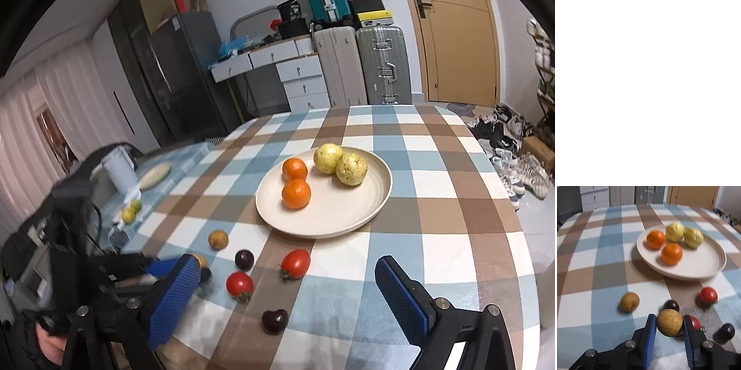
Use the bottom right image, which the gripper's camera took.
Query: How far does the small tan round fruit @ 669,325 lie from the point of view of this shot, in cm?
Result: 10.7 cm.
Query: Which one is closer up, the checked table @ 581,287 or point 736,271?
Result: The checked table @ 581,287.
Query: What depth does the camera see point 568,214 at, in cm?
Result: 165.7 cm.
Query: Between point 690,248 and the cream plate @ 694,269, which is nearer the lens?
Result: The cream plate @ 694,269.
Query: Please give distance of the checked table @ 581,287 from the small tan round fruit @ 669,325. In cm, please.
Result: 18.5 cm.
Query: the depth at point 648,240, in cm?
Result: 28.0 cm.
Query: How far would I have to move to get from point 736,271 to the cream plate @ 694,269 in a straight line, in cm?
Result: 11.8 cm.
